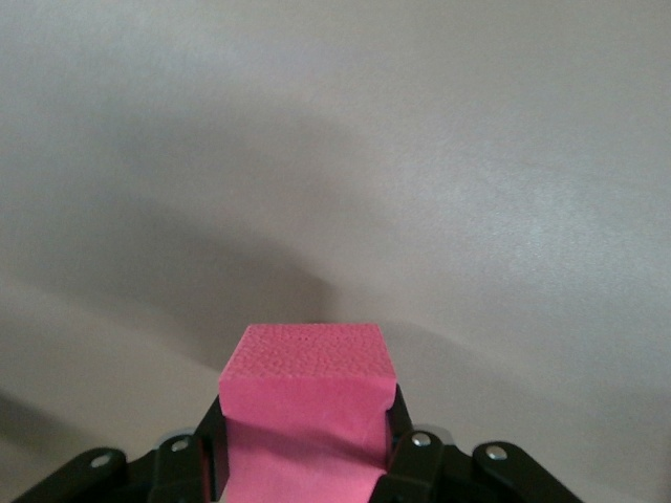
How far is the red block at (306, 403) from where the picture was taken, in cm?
13.1cm
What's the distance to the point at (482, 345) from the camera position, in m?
0.234m
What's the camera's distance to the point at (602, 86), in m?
0.203m
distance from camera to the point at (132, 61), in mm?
210mm
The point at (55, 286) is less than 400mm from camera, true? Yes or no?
Yes
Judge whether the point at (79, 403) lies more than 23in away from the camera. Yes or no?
No
